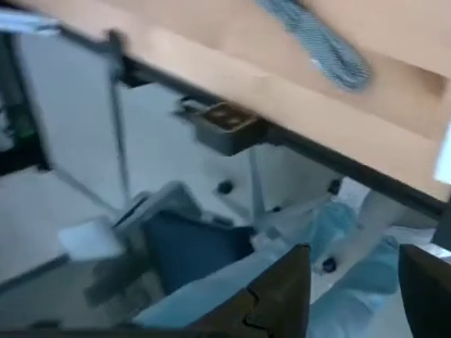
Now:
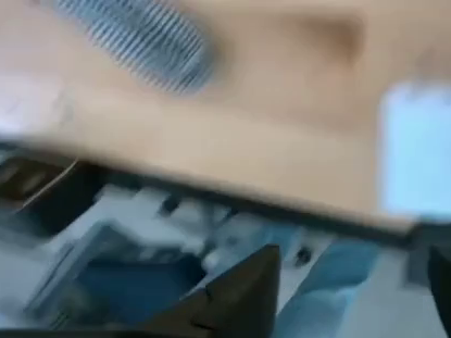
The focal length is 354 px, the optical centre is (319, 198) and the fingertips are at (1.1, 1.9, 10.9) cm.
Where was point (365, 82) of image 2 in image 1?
[442, 111]
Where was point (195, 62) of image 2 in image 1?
[362, 80]
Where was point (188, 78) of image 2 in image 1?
[351, 88]
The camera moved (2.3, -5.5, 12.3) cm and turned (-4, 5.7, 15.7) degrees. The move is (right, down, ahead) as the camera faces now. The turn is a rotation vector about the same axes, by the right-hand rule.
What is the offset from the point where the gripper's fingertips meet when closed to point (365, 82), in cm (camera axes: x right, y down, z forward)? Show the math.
Match in image 1: (442, 111)
Lens distortion: small
With the camera's turn undone = (442, 111) rotated by (4, -5.7, -15.7) degrees = (375, 62)
Parallax in y = 62 - 82 = -20 px
Pixels from centre = 62 - 198 = -136 px
Depth = (focal length * move down - pixels from centre * move ahead) / parallax = (354 * (-5.5) - (-136) * 12.3) / (-20) = (-1947 - (-1672.8)) / (-20) = -274.2 / (-20) = 13.7 cm
Right of the camera = (x - centre x) * depth / focal length = (365 - 319) * 13.7 / 354 = 1.8 cm
Down from the camera = (y - centre y) * depth / focal length = (82 - 198) * 13.7 / 354 = -4.5 cm
Offset = (right, down, depth) - fingertips = (1.8, -4.5, 13.7) - (1.1, 1.9, 10.9) = (0.7, -6.4, 2.8) cm
Between the fingers? no
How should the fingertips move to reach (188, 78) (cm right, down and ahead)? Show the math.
Match in image 1: (351, 88)
Lens distortion: small
With the camera's turn undone = (351, 88) rotated by (4, -5.7, -15.7) degrees = (281, 61)
Parallax in x = 281 - 188 = 93 px
Pixels from centre = 281 - 319 = -38 px
Depth = (focal length * move right - pixels from centre * move ahead) / parallax = (354 * 2.3 - (-38) * 12.3) / 93 = (814.2 - (-467.4)) / 93 = 1281.6 / 93 = 13.8 cm
Right of the camera = (x - centre x) * depth / focal length = (188 - 319) * 13.8 / 354 = -5.1 cm
Down from the camera = (y - centre y) * depth / focal length = (78 - 198) * 13.8 / 354 = -4.7 cm
Offset = (right, down, depth) - fingertips = (-5.1, -4.7, 13.8) - (1.1, 1.9, 10.9) = (-6.2, -6.6, 2.9) cm
Between the fingers? no
